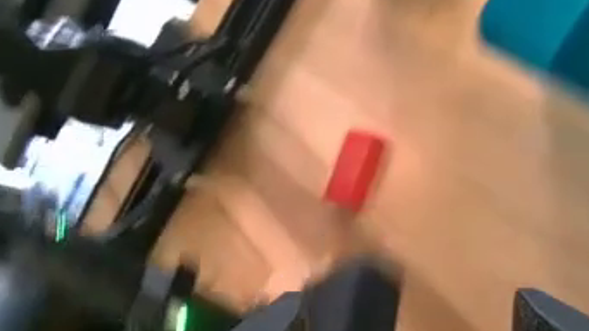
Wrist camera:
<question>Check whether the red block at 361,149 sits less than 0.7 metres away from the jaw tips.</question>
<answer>Yes.</answer>
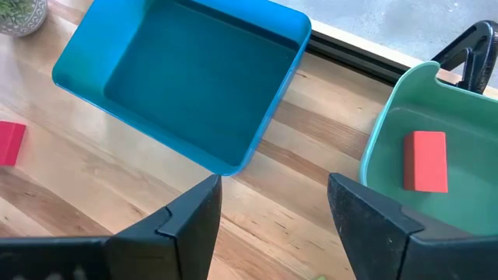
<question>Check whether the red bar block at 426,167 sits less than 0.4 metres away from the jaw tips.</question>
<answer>Yes.</answer>
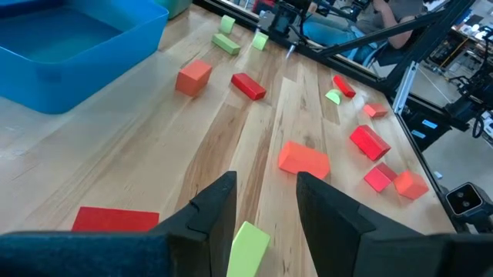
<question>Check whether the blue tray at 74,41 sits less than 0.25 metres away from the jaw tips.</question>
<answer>No.</answer>
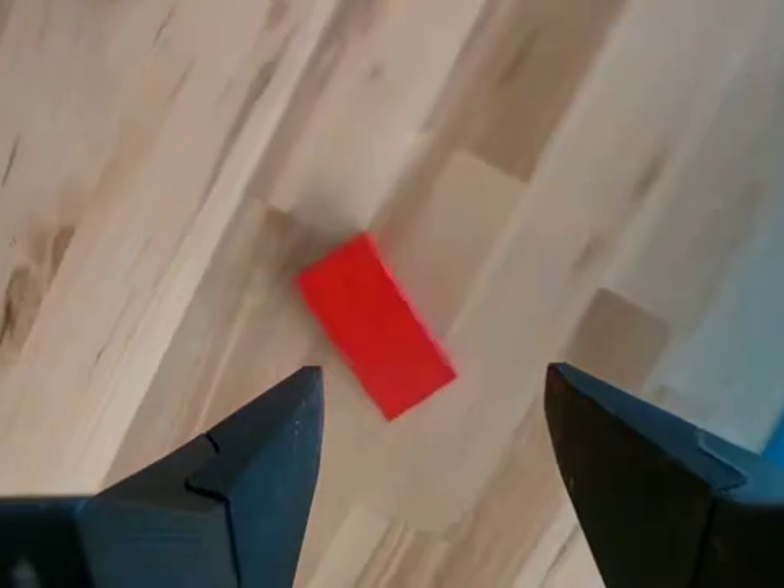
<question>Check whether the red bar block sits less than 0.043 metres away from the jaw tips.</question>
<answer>No.</answer>
